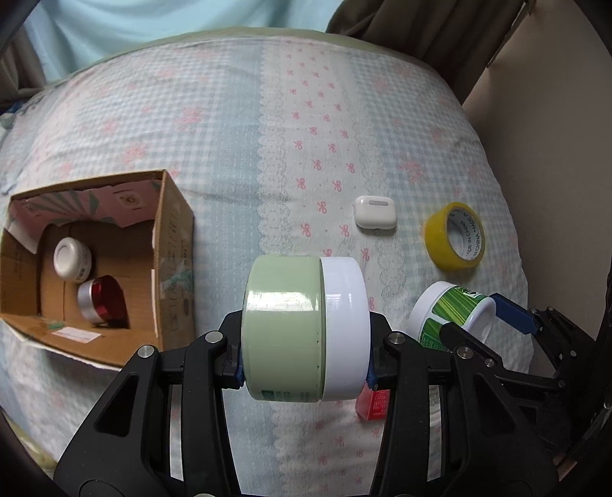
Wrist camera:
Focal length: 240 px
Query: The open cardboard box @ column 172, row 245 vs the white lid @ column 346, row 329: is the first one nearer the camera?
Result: no
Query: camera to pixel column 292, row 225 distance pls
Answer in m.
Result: approximately 0.278 m
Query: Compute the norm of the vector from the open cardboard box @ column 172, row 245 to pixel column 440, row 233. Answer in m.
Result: approximately 0.304 m
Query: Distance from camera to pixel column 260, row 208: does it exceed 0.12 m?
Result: yes
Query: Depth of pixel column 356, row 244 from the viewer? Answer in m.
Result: approximately 0.284 m
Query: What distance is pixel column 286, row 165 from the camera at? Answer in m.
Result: approximately 0.297 m
